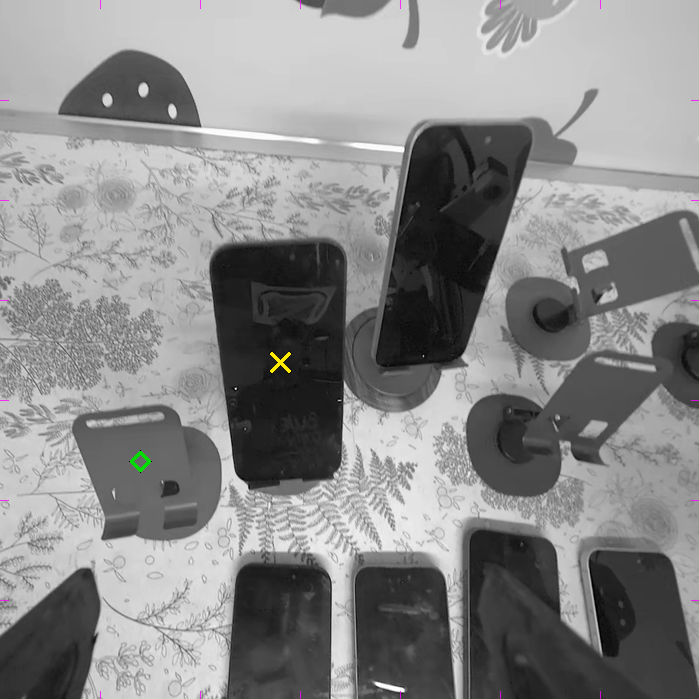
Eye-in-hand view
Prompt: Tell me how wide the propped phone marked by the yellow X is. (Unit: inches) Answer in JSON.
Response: {"estimate_in": 2.8}

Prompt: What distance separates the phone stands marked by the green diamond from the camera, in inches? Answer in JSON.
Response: {"estimate_in": 9.3}

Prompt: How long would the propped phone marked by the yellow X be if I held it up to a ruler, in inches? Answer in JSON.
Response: {"estimate_in": 5.8}

